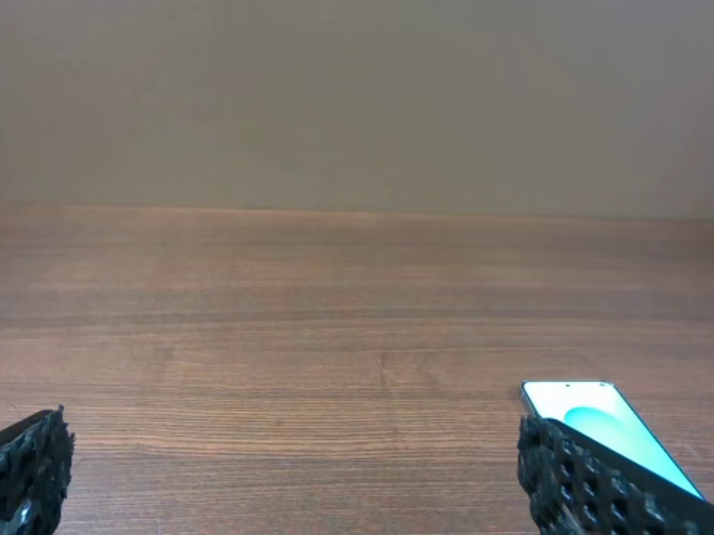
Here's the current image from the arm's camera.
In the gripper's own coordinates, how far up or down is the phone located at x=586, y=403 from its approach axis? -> Move 16.0 cm down.
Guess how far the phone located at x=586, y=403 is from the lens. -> Close to 33.4 cm.
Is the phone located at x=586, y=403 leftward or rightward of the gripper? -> Right, that's it.
